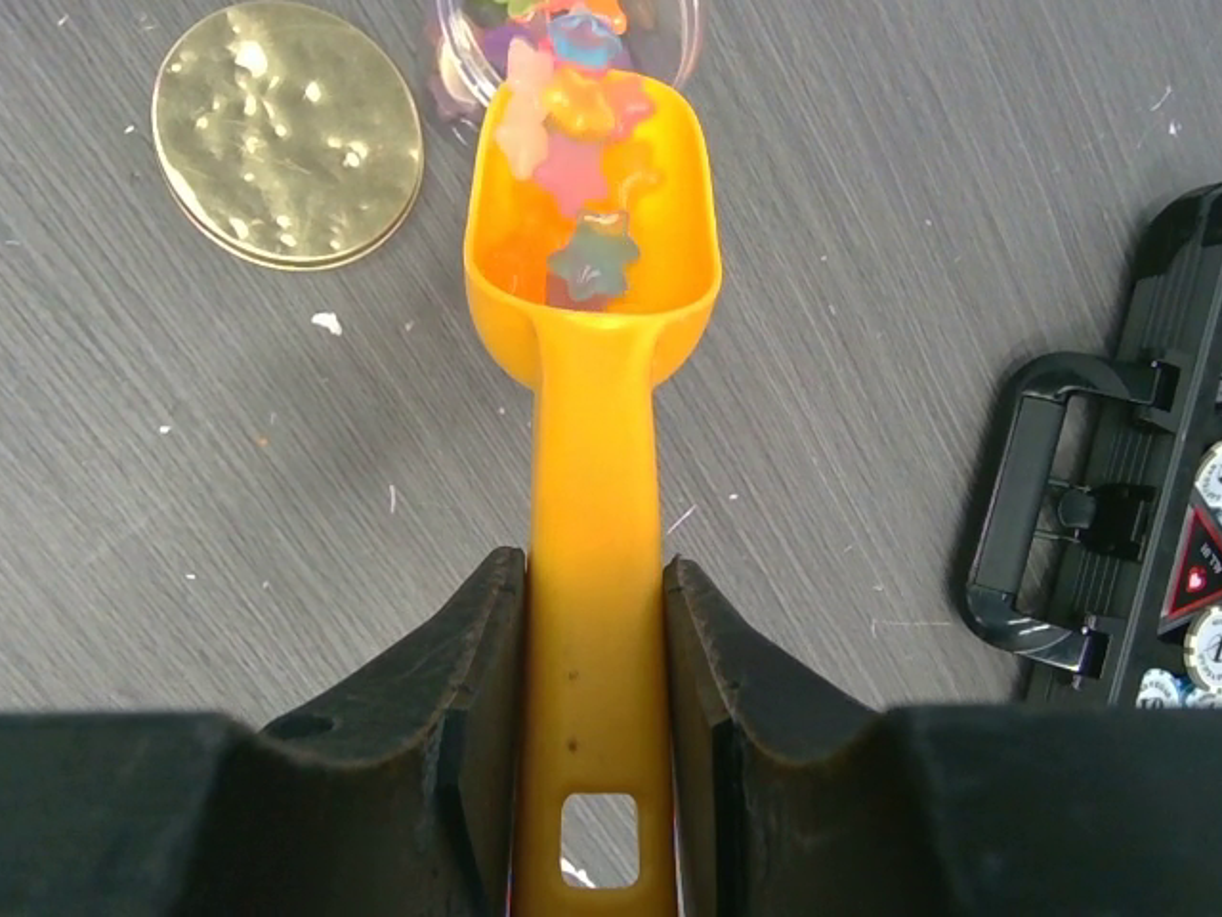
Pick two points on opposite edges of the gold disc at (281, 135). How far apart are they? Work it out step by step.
Physical span ~ 8.2 cm
Edge pixels: (153, 135), (421, 135)
Apparent span = 421 - 153 = 268 px
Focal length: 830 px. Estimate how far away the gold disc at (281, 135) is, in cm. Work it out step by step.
Distance from the camera = focal length * physical span / apparent span = 830 * 8.2 / 268 = 25.4 cm
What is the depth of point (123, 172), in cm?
25.9
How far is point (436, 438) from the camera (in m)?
0.30
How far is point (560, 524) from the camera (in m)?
0.13
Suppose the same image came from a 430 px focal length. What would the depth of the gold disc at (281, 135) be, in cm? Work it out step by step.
Distance from the camera = focal length * physical span / apparent span = 430 * 8.2 / 268 = 13.2 cm
